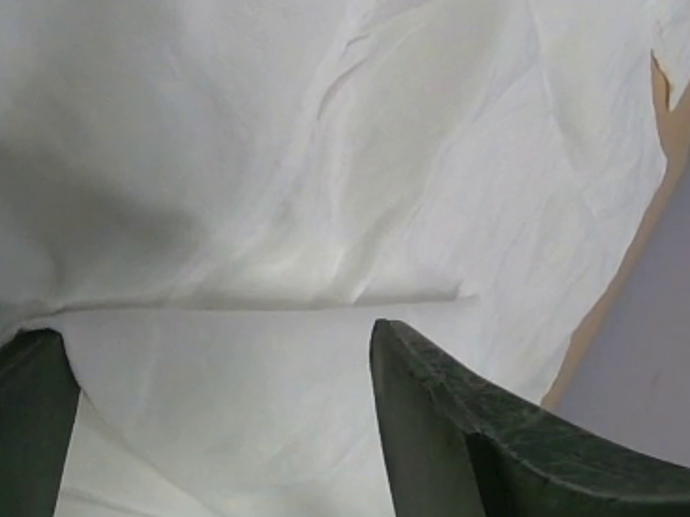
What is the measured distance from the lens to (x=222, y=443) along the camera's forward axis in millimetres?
196

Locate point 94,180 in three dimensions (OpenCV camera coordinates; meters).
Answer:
(-0.046, -0.014, 0.130)

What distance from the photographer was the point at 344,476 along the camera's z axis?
25.9 cm

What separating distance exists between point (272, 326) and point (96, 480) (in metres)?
0.063

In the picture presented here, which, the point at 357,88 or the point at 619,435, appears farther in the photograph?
the point at 619,435

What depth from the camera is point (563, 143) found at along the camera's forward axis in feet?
1.215

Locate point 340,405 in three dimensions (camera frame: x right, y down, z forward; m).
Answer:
(-0.002, 0.048, 0.244)

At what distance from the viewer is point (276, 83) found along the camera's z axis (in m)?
0.163

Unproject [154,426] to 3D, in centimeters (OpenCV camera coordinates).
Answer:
(-4.6, 4.0, 17.2)

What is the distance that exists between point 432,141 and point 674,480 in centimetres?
17.0

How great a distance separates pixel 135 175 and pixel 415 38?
96 millimetres

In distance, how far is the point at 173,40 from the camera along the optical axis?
13.2 cm

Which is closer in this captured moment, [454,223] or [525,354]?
[454,223]

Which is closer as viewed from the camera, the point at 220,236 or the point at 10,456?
the point at 10,456

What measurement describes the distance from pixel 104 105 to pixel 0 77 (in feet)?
0.069

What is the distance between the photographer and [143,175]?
140mm

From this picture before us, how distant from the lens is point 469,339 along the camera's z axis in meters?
0.365

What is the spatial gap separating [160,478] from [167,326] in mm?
46

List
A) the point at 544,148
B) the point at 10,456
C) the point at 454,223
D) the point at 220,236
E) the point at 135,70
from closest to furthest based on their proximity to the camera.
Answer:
the point at 10,456
the point at 135,70
the point at 220,236
the point at 454,223
the point at 544,148

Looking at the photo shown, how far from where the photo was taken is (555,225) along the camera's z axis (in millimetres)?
429

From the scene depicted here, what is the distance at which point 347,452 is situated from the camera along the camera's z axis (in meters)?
0.255

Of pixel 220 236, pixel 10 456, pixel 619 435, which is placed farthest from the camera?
pixel 619 435

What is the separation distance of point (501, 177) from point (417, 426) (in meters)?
0.222
